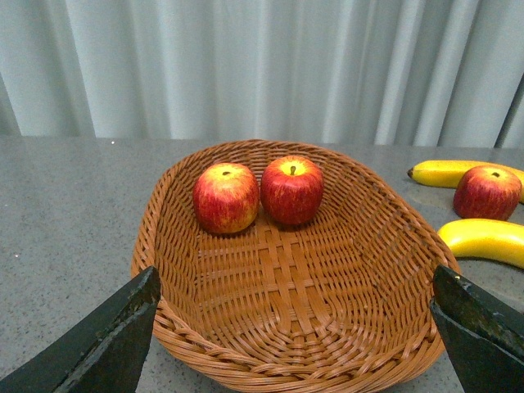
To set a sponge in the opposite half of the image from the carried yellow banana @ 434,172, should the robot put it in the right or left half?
left
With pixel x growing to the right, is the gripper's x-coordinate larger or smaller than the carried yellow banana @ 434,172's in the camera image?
smaller
